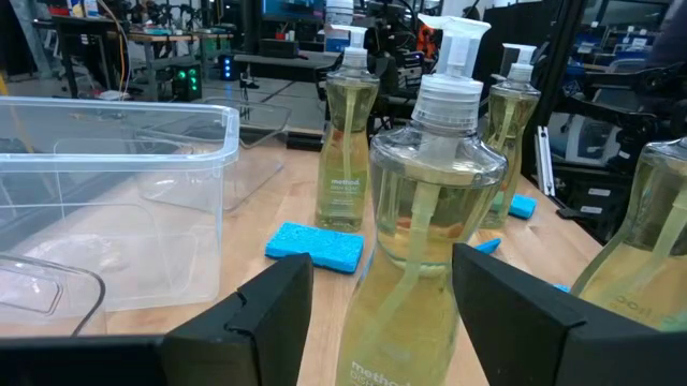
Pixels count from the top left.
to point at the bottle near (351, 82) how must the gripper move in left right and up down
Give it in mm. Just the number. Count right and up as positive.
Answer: (-6, 44)
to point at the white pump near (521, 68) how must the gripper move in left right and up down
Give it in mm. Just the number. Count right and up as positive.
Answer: (211, 59)
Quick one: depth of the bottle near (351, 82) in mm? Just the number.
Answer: 371
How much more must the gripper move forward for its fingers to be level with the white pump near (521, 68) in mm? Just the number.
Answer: 373
